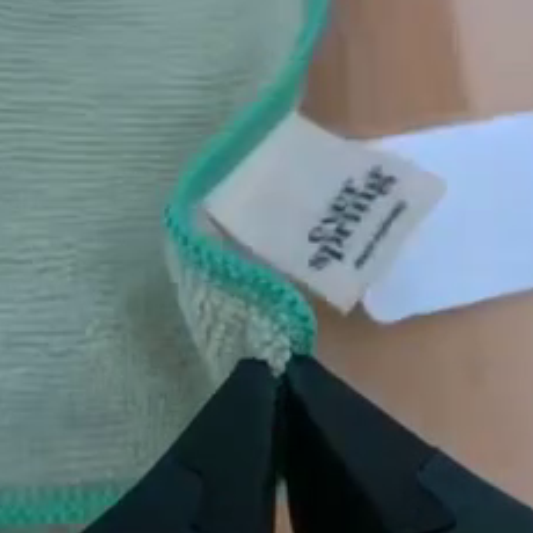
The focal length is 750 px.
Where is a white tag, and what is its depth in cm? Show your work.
Pixel: (499, 244)
Edge pixels: (444, 129), (484, 300)
Span in the image = √((484 - 444)² + (300 - 129)²) = 176 px
Actual span ≈ 3.6 cm
Distance = focal length · actual span / span in the image = 750 · 3.6 / 176 = 15.3 cm
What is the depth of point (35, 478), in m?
0.142
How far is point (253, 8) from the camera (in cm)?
15.7
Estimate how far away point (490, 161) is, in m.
0.153
